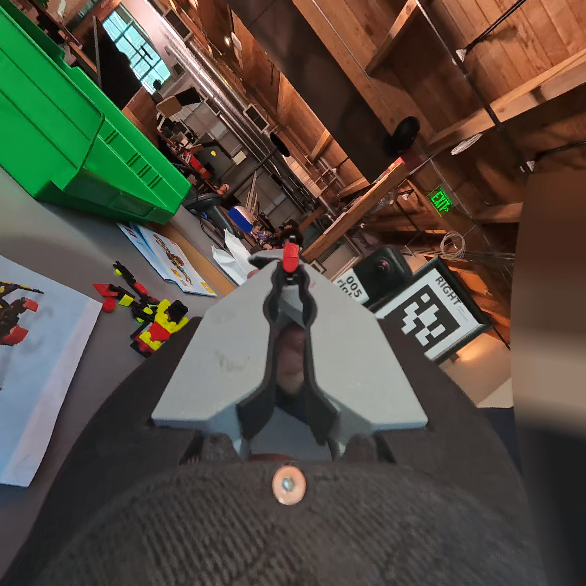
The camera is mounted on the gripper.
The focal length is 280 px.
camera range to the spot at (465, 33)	2.5 m.
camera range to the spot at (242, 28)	4.9 m.
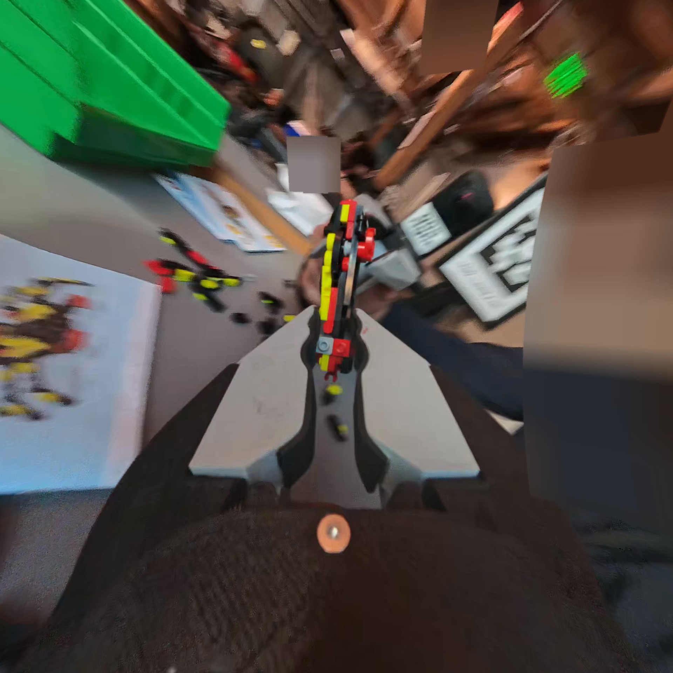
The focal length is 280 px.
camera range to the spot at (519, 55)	3.6 m.
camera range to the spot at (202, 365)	0.2 m.
